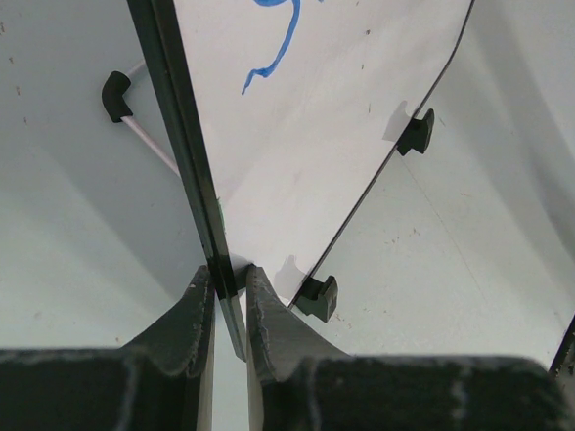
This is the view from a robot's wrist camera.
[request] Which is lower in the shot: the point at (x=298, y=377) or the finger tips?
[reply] The point at (x=298, y=377).
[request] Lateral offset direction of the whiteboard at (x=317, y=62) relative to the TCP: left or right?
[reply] Right.
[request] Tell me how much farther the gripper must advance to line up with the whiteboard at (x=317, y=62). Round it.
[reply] Approx. 4cm.
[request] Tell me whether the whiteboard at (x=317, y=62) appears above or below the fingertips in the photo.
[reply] Above.
